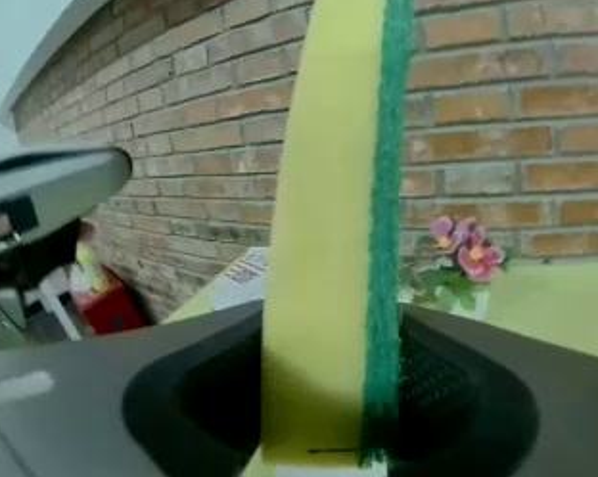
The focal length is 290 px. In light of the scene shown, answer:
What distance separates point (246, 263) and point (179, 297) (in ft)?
1.88

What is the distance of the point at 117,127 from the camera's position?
78.3 cm

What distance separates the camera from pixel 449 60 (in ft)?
1.06

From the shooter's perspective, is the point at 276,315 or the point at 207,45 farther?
the point at 207,45

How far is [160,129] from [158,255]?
1.487 ft

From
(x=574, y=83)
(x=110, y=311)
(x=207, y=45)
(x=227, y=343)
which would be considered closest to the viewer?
(x=227, y=343)

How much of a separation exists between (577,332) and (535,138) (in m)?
0.27

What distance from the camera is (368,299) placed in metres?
0.07

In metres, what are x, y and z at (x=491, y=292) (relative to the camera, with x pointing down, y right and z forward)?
(0.095, 0.285, 0.393)

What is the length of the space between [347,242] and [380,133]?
3.3 cm

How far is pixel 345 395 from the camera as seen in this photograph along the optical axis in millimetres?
75

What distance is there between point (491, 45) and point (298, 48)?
1.021 ft

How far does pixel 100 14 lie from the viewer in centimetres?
62.0

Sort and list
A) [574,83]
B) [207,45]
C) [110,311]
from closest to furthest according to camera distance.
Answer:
[574,83] → [207,45] → [110,311]

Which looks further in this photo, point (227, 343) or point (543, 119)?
point (543, 119)

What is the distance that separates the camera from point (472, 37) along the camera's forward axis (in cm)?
29.1

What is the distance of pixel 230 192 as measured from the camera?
0.65m

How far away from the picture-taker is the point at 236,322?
0.273 ft

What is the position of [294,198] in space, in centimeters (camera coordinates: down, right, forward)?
(-1.1, -0.1, 7.9)

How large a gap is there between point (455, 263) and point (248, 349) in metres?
0.30

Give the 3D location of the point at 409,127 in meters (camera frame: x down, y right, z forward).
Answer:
(-0.167, 0.170, 0.402)

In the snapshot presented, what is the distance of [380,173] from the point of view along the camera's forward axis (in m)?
0.08

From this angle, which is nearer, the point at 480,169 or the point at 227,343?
the point at 227,343
